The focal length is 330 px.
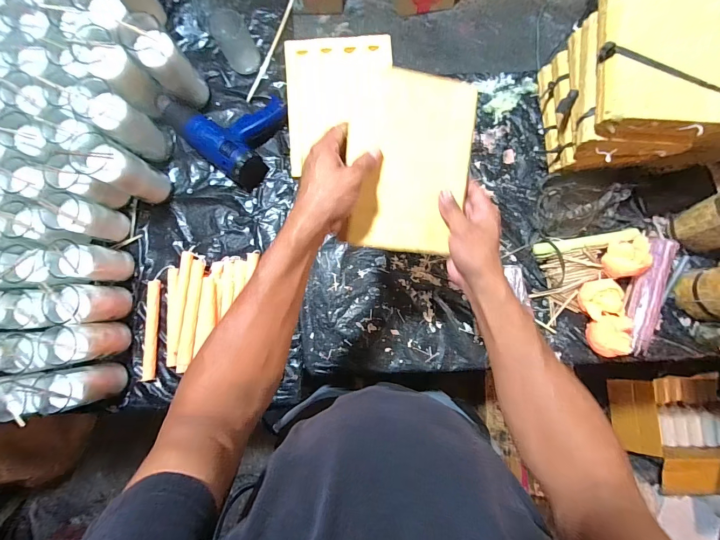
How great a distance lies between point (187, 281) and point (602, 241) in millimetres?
784

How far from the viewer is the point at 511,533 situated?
0.732 feet

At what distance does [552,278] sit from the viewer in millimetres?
634

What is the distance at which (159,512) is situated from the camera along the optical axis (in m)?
0.226

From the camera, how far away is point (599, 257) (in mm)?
624

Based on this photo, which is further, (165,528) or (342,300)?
(342,300)

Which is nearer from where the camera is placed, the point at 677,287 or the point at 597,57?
the point at 597,57

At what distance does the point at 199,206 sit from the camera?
0.687 m

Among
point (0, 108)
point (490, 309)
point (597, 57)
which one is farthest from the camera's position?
point (0, 108)

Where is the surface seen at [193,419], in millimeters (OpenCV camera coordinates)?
(-155, 138, 310)

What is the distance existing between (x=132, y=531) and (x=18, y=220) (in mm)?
630

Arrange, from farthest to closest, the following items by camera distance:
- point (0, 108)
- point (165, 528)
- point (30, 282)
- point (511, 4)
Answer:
1. point (511, 4)
2. point (0, 108)
3. point (30, 282)
4. point (165, 528)

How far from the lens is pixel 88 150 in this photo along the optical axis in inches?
22.10

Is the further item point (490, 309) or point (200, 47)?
point (200, 47)

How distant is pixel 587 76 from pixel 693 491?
150.4cm

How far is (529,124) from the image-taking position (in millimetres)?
683

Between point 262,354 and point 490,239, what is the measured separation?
0.285 metres

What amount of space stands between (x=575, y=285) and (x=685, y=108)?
0.303 meters

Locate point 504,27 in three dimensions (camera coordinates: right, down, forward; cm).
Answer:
(61.9, -103.6, 142.5)

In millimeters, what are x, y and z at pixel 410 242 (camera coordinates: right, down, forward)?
(63, -34, 418)

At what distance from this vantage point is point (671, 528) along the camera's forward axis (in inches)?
44.07

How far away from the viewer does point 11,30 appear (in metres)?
0.624

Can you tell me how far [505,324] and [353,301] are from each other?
0.328 metres
